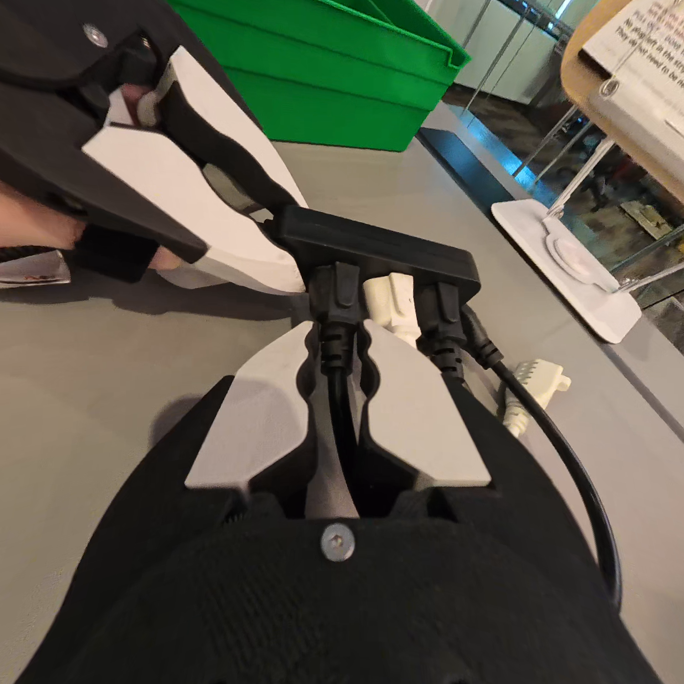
Hey, which is nearer the camera, the loose white plug at (537, 377) or the green bin at (333, 85)? -> The loose white plug
Hey, which is nearer the camera, pixel (12, 558) or pixel (486, 223)? -> Pixel (12, 558)
Hey, which is nearer the camera, pixel (22, 155) or pixel (13, 513)? -> Pixel (22, 155)
Hey, which is nearer the camera, pixel (456, 54) or pixel (400, 272)? -> Pixel (400, 272)
What distance is pixel (510, 102) from the camera at (centimetres)? Round it. Spell it out. -> Four hundred twenty-two centimetres
Can you estimate how far pixel (510, 102) is from the green bin at (333, 85) (centimetres)? Round it. Spell it out. -> Five hundred seventy-four centimetres
How far from the loose white plug at (537, 377) is pixel (13, 513) (centimetres)? Round it. Spell it out. -> Twenty-nine centimetres
